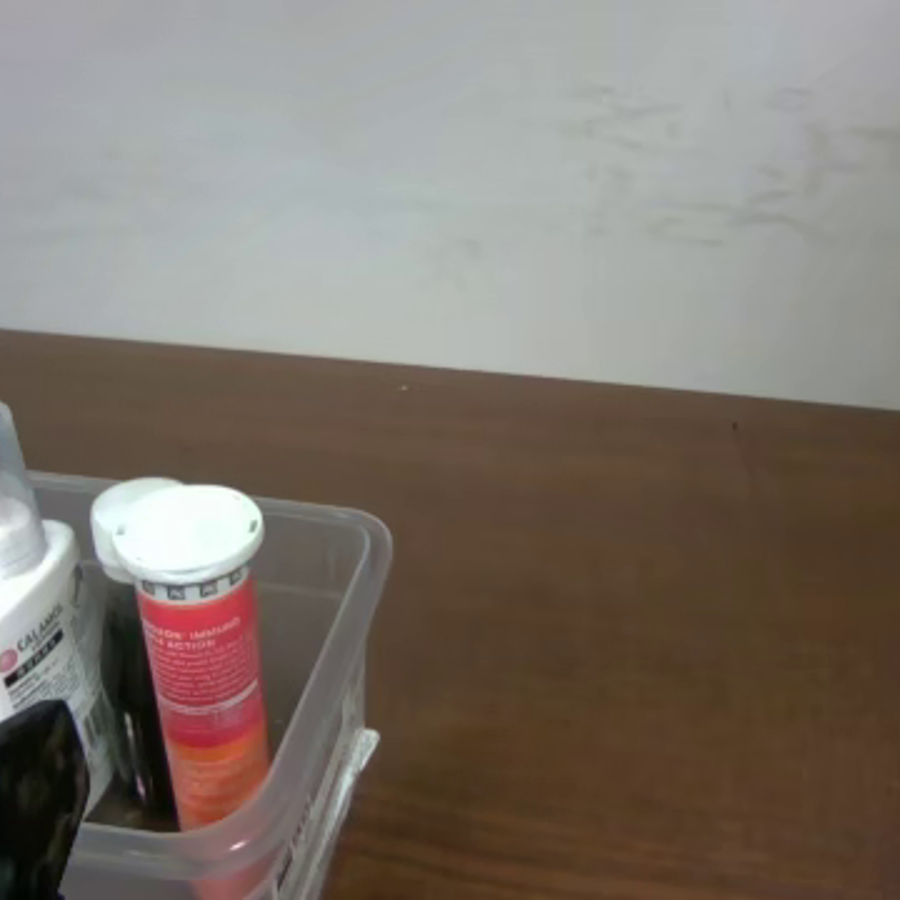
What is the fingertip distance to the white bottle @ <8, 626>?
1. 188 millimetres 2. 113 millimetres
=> 1
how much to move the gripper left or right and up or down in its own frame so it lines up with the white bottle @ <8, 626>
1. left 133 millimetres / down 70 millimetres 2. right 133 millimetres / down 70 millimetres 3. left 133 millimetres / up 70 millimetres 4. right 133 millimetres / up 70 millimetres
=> 1
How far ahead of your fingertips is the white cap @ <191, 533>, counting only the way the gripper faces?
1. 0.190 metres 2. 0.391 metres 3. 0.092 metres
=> 3
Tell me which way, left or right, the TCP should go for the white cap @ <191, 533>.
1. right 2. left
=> 2
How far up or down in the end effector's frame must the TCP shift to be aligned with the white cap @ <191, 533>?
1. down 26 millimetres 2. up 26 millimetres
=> 1
